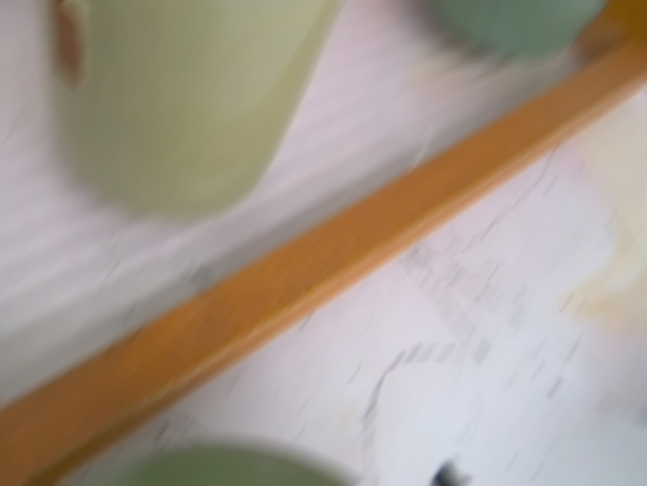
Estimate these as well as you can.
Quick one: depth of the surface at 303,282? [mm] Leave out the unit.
161
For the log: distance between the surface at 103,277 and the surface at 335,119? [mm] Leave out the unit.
115
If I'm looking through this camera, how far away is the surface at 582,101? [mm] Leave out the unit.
250
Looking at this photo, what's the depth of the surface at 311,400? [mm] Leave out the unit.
171
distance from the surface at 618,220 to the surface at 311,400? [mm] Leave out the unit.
164
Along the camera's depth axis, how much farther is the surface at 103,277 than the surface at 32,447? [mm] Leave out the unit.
44
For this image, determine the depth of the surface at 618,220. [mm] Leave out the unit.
259
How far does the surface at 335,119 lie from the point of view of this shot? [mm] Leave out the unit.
227
